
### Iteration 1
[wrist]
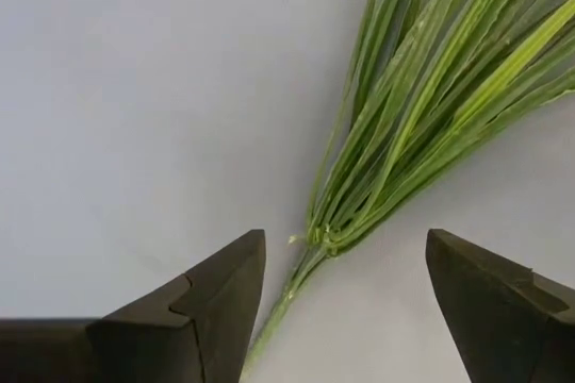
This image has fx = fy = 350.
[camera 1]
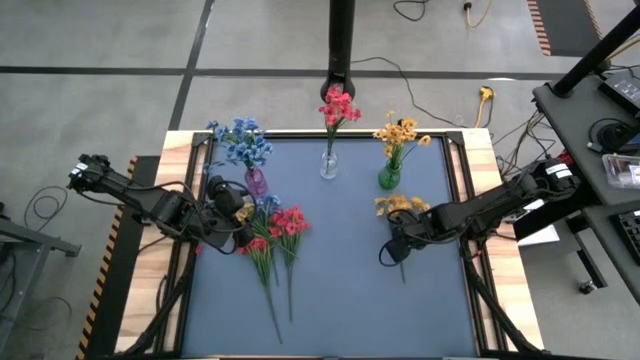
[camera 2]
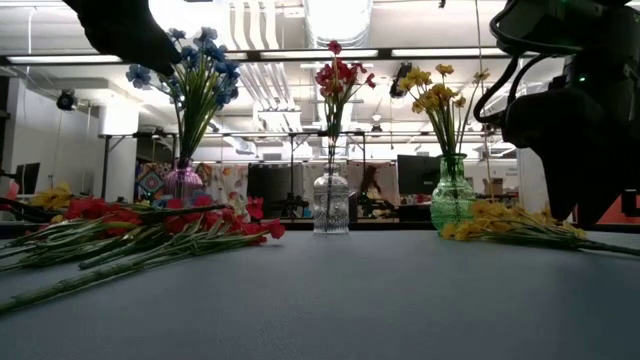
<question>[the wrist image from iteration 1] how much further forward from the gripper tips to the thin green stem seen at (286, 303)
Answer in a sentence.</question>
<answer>Measured along the approach axis, the fingertips are short of the thin green stem seen at (286, 303) by 2.7 centimeters.</answer>

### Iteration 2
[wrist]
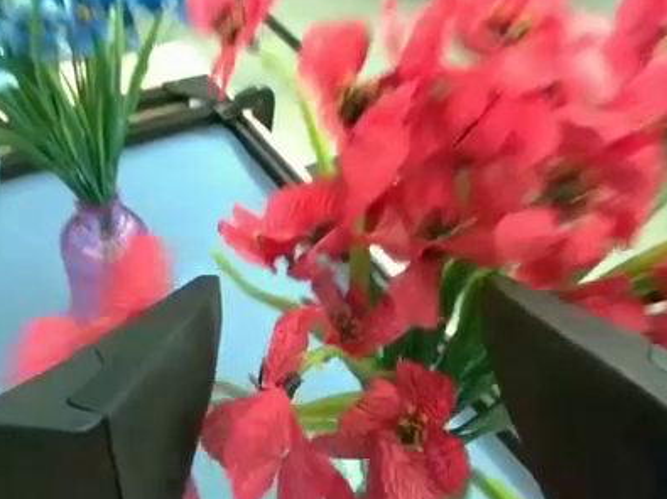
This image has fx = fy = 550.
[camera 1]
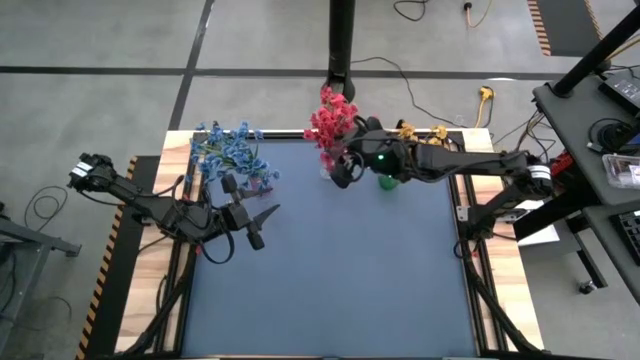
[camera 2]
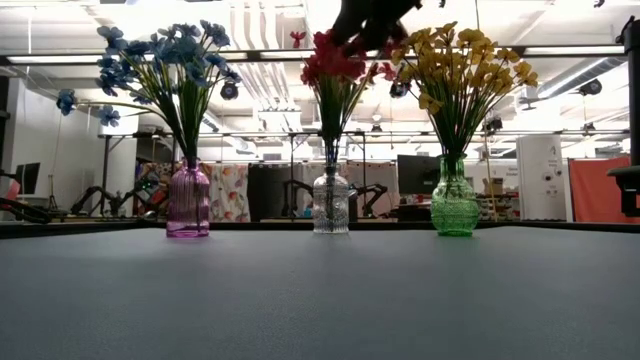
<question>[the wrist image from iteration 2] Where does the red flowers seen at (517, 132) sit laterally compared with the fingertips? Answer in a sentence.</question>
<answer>The lateral move that lines the hand up with the red flowers seen at (517, 132) is 3.1 centimeters right.</answer>
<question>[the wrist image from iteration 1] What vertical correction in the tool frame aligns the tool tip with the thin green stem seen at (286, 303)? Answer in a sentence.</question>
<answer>The up/down offset of the thin green stem seen at (286, 303) from the tool axis, in the tool frame, is 4.3 centimeters down.</answer>
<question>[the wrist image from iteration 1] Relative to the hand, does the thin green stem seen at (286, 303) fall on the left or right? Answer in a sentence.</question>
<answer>The lateral correction needed for the thin green stem seen at (286, 303) is to the left.</answer>
